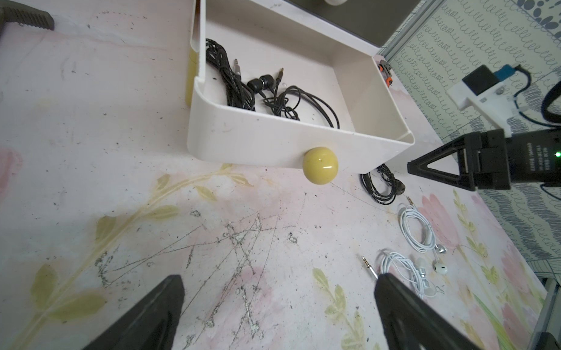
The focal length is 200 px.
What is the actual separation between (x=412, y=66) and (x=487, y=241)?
545mm

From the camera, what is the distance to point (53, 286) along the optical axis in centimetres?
14.5

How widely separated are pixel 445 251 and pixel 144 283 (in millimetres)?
426

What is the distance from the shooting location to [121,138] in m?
0.208

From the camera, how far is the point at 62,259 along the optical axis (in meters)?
0.152

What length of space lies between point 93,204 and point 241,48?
19.9 cm

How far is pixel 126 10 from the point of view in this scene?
0.285 metres

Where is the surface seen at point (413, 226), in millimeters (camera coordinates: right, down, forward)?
(228, 83, 353)

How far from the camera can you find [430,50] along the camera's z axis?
2.114ft

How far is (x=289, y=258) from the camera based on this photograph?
231 mm

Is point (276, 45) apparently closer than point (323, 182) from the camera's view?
No

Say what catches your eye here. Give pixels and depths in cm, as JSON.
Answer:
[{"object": "yellow knob", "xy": [319, 165], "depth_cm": 15.7}]

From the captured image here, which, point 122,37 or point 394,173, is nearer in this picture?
point 122,37

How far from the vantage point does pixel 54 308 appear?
0.141 meters

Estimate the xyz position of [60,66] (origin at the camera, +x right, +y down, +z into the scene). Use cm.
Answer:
(-23.3, -10.8, 21.1)

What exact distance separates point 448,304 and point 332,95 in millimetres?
333

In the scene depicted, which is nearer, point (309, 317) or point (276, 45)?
point (309, 317)

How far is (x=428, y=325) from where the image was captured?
6.6 cm
